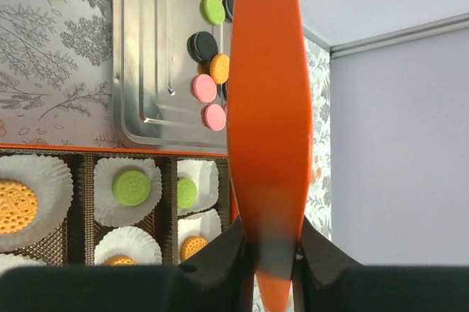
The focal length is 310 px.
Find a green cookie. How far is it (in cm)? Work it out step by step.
Location: (131, 188)
Endpoints: (131, 170), (131, 206)
Size in the image = 206 − 170 = 36 px
Physical size ≈ 4.5 cm
Distance from the camera = focal length × physical size / size in the image = 310 × 4.5 / 36 = 38.8 cm
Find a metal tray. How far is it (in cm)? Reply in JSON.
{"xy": [158, 122], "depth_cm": 43.0}
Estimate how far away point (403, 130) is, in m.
0.843
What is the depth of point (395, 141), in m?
0.854
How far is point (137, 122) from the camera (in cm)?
40.1
